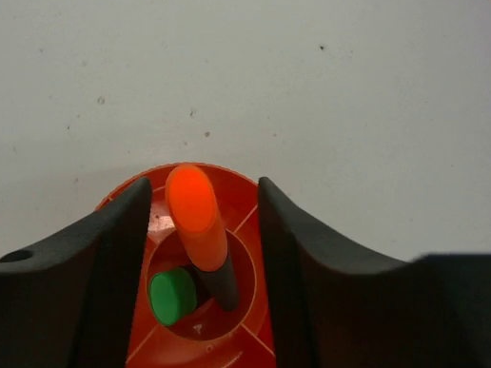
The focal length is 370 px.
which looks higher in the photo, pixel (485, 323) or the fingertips the fingertips
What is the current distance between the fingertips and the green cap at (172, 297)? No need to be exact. 6 centimetres
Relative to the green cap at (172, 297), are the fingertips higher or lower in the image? higher
